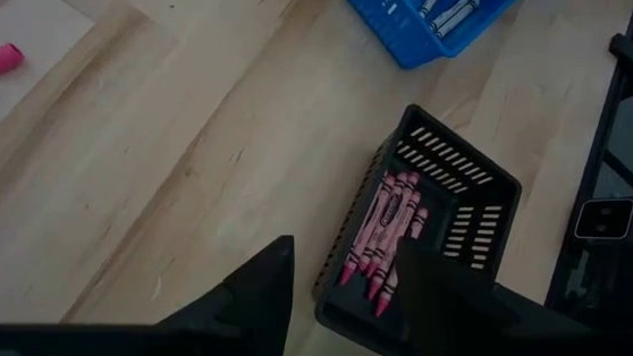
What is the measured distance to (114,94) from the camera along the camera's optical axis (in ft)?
0.773

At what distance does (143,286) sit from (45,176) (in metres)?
0.087

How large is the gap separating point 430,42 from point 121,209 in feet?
0.785

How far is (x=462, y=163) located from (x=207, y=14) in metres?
0.218

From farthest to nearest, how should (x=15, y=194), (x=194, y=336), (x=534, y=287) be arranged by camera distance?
(x=534, y=287) → (x=15, y=194) → (x=194, y=336)

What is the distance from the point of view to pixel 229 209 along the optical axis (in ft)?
0.816

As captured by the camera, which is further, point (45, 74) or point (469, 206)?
point (469, 206)

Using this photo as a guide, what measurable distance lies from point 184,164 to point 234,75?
0.075 meters

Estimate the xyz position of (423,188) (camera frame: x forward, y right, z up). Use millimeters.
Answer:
(302, 88, -9)

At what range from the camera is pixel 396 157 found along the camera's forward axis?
292 millimetres

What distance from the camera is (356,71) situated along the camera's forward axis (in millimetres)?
305

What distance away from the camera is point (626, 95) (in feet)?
1.466

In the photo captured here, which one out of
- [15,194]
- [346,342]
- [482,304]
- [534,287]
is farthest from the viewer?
[534,287]

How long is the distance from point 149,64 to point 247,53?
0.226 ft

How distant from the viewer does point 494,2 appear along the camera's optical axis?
1.101ft

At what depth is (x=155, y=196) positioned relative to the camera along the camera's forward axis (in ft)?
0.767

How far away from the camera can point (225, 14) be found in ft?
0.895

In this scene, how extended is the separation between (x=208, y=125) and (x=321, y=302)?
5.53 inches

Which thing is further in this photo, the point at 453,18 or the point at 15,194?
the point at 453,18

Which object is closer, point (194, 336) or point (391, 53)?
point (194, 336)

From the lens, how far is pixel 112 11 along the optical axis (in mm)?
245

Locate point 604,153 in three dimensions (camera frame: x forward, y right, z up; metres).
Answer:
(0.402, 0.316, 0.027)

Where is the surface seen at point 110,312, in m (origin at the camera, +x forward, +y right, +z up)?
(0.213, -0.122, -0.080)
